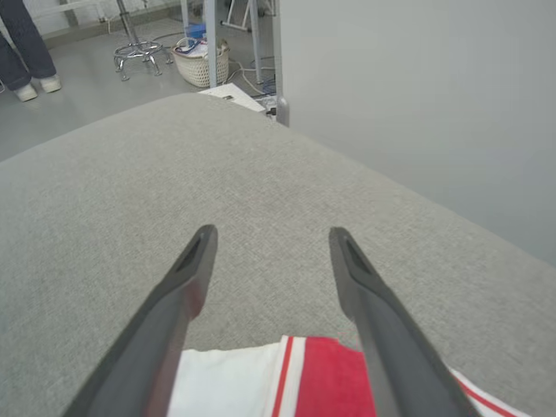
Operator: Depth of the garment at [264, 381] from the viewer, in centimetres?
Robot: 17.0 centimetres
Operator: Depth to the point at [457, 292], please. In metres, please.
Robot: 0.210 metres
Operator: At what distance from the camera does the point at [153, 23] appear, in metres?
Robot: 2.469 metres
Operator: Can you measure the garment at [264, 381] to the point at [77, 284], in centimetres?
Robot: 17.4 centimetres
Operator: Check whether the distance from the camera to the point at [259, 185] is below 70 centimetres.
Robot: yes
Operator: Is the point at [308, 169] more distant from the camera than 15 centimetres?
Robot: yes
